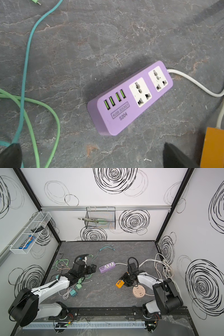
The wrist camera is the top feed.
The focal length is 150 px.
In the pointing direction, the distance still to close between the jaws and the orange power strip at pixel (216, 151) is 10.4 cm.
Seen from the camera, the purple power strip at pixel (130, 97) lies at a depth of 22.5 cm.
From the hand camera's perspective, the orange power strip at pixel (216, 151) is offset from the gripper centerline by 15.3 cm down.
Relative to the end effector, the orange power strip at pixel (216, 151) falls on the right.
